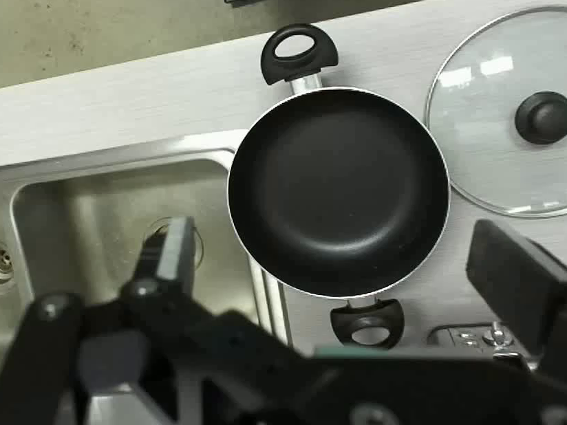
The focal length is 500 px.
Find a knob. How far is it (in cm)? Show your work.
Position in the image: (546, 117)
Endpoints: (532, 94), (556, 141)
Span in pixels = sqrt((556 - 532)**2 + (141 - 94)**2) = 53 px
Actual span ~ 6.0 cm
Depth = focal length * actual span / span in pixels = 500 * 6.0 / 53 = 56.6 cm
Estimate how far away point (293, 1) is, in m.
1.491
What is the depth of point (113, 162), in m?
0.733
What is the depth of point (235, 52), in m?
0.663
